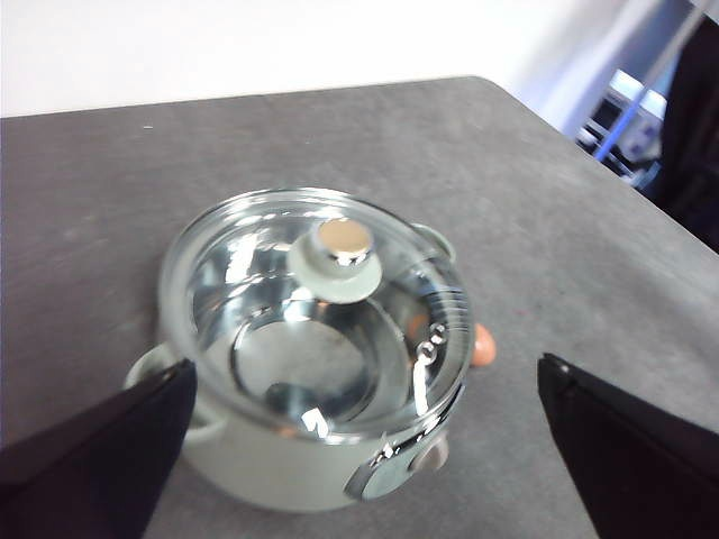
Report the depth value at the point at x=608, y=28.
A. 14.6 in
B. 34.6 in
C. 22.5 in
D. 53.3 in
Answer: D. 53.3 in
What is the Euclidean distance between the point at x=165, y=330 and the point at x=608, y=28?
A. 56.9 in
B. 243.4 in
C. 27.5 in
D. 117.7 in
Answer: A. 56.9 in
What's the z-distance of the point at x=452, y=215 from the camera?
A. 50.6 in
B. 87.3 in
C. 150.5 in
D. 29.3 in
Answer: D. 29.3 in
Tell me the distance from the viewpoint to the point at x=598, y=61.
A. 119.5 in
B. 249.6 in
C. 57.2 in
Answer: C. 57.2 in
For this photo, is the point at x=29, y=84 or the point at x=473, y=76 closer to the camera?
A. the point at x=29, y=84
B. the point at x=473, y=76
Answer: A. the point at x=29, y=84
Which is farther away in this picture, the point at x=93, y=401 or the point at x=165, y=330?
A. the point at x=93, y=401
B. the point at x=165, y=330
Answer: A. the point at x=93, y=401
